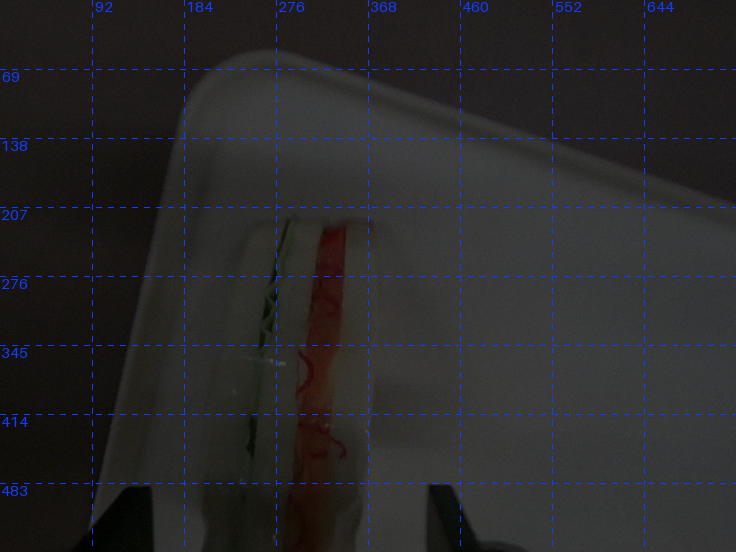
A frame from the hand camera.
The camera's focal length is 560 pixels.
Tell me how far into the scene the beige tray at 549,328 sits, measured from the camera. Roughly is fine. 23 cm.
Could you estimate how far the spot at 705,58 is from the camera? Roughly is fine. 21 cm.
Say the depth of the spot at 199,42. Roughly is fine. 21 cm.
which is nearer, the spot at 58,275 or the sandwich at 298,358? The sandwich at 298,358.
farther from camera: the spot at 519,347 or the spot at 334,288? The spot at 519,347.
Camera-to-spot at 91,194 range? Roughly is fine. 22 cm.
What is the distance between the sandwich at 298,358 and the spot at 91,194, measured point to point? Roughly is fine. 11 cm.
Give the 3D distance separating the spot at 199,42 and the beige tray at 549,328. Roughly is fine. 18 cm.
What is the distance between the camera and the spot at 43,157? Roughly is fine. 22 cm.
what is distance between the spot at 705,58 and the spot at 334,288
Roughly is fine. 16 cm.
